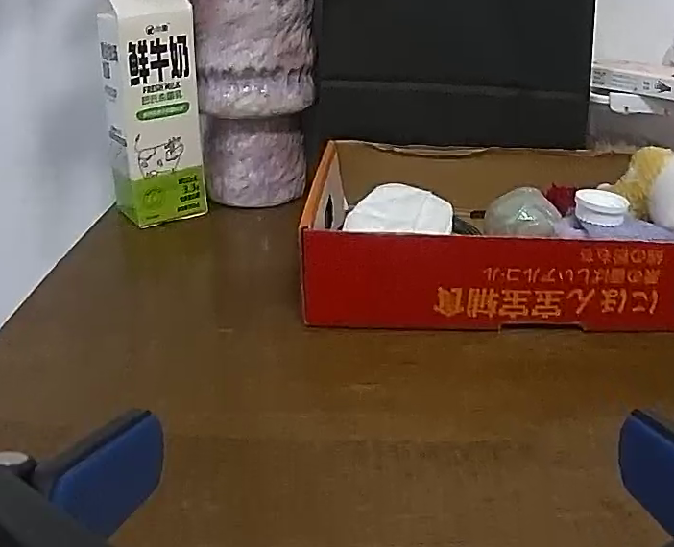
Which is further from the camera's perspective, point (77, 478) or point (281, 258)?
point (281, 258)

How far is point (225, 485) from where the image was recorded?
0.34 meters

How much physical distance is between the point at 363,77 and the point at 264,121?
10.3 cm

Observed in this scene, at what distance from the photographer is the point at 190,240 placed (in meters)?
0.63

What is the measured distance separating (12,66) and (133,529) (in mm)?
651

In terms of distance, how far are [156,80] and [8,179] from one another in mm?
339

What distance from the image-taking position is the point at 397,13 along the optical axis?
617 millimetres

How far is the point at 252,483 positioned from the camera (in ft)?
1.14

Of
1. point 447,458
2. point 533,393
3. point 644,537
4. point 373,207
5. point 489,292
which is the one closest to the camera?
point 644,537

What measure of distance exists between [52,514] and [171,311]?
438 mm

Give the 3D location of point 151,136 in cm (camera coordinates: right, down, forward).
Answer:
(-16.9, -12.2, 62.7)

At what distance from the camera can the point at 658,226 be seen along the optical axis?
0.49m

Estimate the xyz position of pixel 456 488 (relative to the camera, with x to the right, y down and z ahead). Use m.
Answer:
(0.058, 0.107, 0.339)

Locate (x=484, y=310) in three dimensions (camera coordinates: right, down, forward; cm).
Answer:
(9.7, 2.5, 46.8)

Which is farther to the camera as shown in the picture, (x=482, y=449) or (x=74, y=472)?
(x=482, y=449)

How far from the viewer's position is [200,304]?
51.8 cm

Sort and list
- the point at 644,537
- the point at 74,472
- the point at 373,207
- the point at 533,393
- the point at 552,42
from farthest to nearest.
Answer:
1. the point at 552,42
2. the point at 373,207
3. the point at 533,393
4. the point at 644,537
5. the point at 74,472

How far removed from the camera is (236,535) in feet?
1.02

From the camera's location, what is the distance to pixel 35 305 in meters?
0.52

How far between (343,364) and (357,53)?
0.32 meters

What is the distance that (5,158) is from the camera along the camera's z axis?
0.82 metres

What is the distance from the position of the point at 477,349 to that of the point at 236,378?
6.10 inches

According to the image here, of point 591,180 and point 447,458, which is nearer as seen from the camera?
point 447,458
